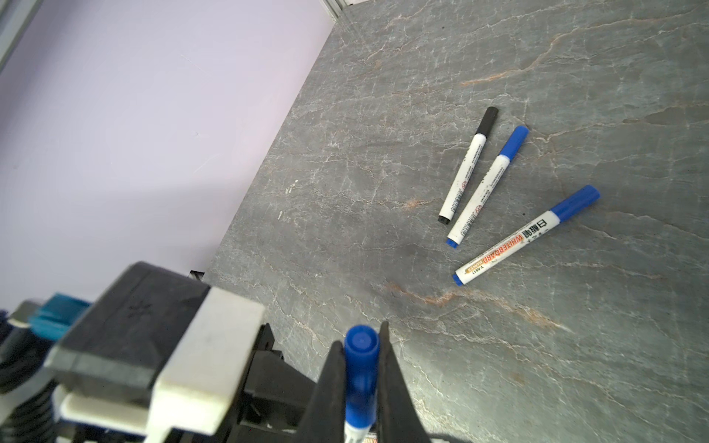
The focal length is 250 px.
Q1. Estimate the distance from the camera to the spot at pixel (242, 399). Give it in m. Reply in plain English.
A1. The camera is separated from the spot at pixel (242, 399) by 0.125 m.

Q2. Estimate the distance from the camera to the spot at pixel (82, 224). Give it in m. Reply in plain English.
A2. The camera is separated from the spot at pixel (82, 224) by 0.457 m.

Q3. Estimate the distance from the camera to the spot at pixel (154, 287). Give it in m. Reply in plain English.
A3. The camera is separated from the spot at pixel (154, 287) by 0.076 m.

Q4. Estimate the distance from the camera to the spot at pixel (162, 220). Give it in m. Reply in plain English.
A4. The camera is separated from the spot at pixel (162, 220) by 0.530 m.

